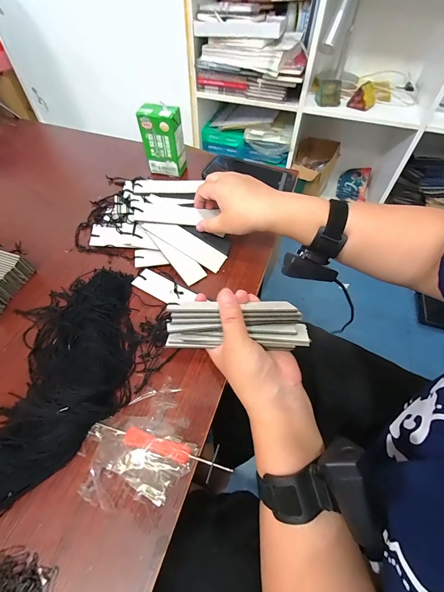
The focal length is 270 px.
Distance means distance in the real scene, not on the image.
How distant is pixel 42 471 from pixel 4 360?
14.6 cm

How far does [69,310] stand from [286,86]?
1.202 m

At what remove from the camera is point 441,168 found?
1.374 meters

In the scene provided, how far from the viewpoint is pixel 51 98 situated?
148.6 cm

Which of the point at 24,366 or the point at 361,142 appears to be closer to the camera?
the point at 24,366

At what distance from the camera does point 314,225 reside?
1.066 feet

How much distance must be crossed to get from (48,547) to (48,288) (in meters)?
0.281

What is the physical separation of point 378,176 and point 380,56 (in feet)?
2.055

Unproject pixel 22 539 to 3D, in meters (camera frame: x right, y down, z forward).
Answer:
(-0.166, 0.203, 0.226)

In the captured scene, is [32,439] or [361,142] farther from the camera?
[361,142]

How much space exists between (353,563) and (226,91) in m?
1.465

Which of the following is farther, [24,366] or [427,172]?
[427,172]

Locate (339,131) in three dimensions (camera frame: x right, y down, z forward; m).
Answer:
(0.628, -0.878, 1.453)

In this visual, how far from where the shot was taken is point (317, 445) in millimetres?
239

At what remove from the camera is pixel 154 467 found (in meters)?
0.252

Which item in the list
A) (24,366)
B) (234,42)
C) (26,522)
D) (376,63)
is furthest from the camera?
(376,63)

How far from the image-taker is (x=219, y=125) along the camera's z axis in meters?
1.372

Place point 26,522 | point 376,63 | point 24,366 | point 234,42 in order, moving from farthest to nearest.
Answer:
point 376,63
point 234,42
point 24,366
point 26,522

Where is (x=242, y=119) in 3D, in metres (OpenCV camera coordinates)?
(0.102, -0.868, 1.338)

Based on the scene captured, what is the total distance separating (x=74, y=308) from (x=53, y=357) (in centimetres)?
6.1

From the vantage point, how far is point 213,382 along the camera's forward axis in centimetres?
29.9

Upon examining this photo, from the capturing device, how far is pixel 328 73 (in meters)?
1.367

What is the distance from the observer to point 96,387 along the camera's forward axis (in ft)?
0.862
